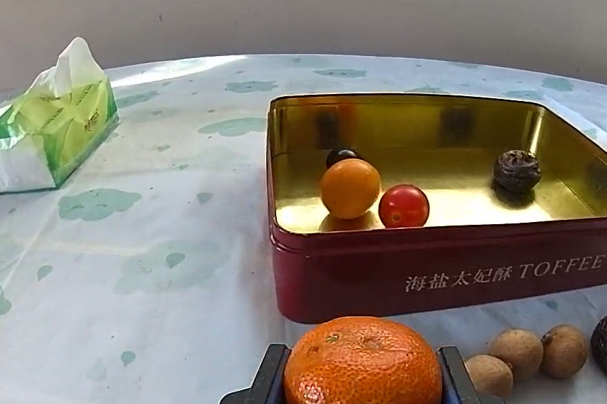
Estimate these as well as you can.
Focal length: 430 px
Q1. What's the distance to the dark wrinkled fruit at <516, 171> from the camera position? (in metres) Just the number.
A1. 0.297

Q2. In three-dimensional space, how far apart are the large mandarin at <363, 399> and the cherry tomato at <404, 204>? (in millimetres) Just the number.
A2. 163

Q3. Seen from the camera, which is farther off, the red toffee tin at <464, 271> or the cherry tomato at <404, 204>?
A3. cherry tomato

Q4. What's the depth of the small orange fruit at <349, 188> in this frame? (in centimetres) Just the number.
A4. 24.9

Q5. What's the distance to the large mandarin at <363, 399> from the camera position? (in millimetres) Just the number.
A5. 92

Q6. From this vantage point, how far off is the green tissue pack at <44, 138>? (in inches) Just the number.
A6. 10.2

